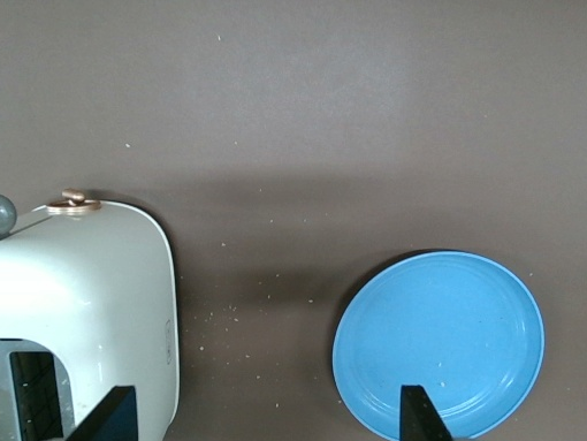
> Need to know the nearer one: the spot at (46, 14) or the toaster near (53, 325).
the toaster near (53, 325)
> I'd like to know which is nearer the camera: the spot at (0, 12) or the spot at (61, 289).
the spot at (61, 289)
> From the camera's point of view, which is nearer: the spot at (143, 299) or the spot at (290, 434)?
the spot at (143, 299)
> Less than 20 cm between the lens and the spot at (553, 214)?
nope
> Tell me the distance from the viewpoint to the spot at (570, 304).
42.9 cm
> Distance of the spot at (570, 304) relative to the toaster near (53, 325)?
44.4 cm
